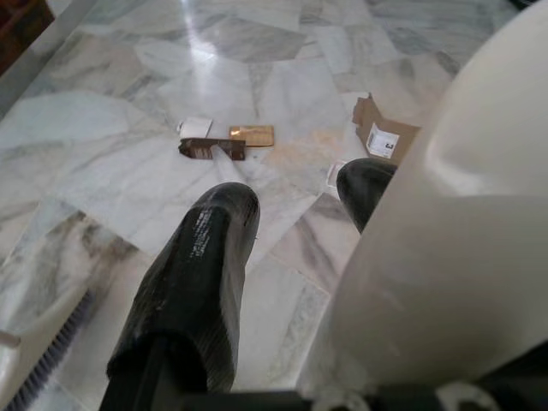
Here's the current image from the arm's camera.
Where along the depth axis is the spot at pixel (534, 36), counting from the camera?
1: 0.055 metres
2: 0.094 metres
1
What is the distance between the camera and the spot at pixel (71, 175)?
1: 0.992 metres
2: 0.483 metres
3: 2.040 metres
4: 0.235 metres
1
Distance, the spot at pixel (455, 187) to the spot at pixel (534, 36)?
0.026 metres
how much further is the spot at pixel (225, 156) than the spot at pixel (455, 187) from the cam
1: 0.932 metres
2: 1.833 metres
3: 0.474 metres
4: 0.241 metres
1
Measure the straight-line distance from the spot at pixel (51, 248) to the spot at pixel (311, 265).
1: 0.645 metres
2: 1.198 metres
1
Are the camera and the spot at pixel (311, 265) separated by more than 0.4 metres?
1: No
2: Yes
2
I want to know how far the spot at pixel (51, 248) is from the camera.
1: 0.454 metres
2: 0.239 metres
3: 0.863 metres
3
